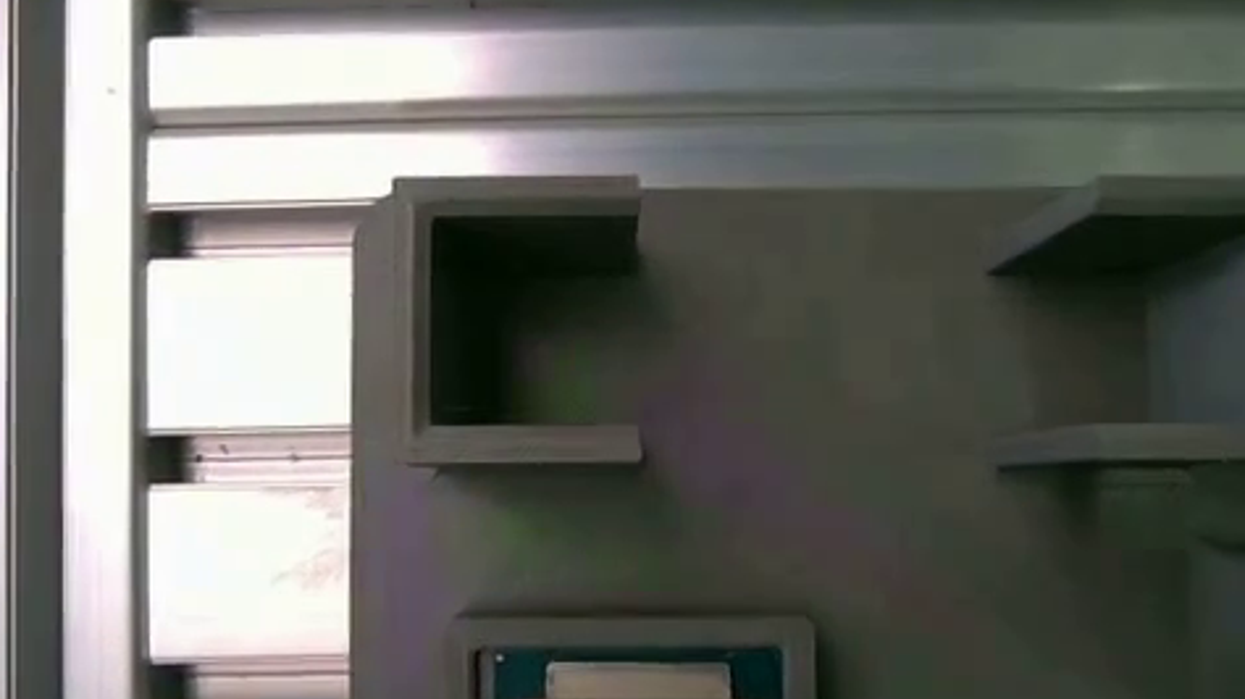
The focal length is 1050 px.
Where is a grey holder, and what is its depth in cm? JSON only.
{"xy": [1201, 285], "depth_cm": 15.9}
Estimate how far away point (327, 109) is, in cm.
18.7
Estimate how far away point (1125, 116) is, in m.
0.185
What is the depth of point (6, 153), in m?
0.185
